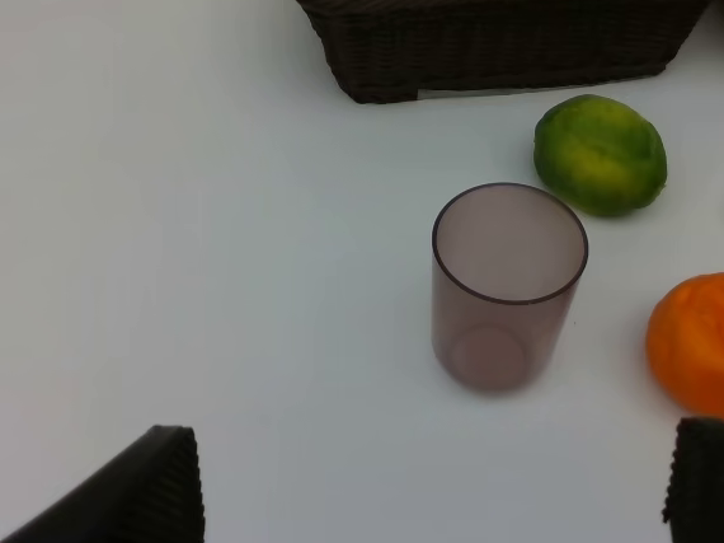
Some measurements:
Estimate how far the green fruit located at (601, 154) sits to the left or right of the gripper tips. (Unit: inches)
Approximately 4.1 in to the right.
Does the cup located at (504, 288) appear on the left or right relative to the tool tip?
Right for the cup located at (504, 288).
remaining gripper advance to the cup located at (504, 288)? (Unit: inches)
Approximately 8.9 in.
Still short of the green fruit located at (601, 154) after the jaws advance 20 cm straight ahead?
yes
